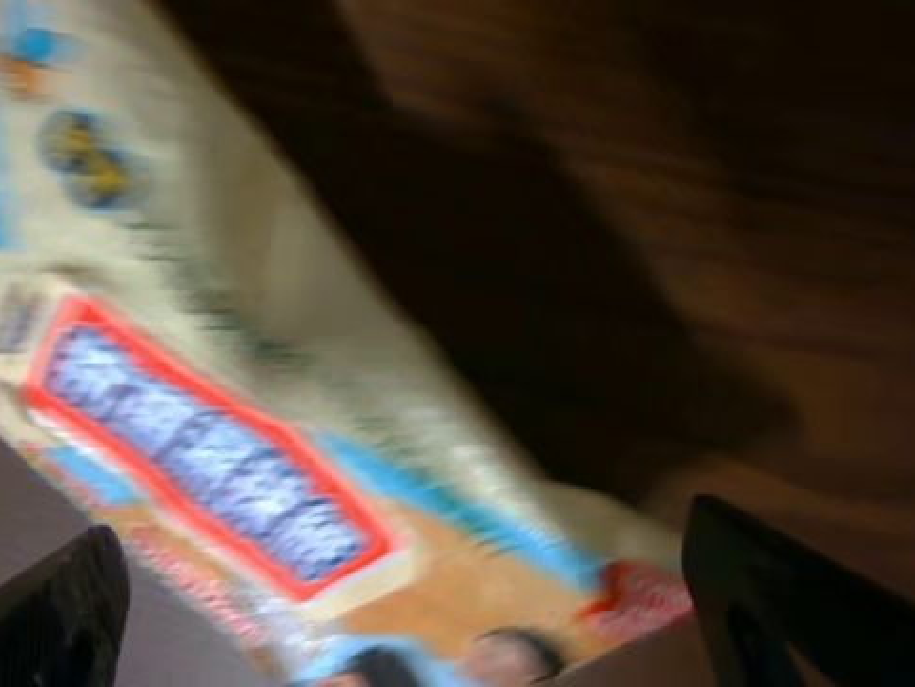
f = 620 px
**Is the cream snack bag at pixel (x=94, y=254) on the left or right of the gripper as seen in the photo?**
Pretty sure it's left.

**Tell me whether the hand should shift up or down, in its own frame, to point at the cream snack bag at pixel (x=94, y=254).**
It's up in the gripper's frame.

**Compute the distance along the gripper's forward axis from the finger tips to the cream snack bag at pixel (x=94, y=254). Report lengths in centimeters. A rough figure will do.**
That'd be 5 cm.

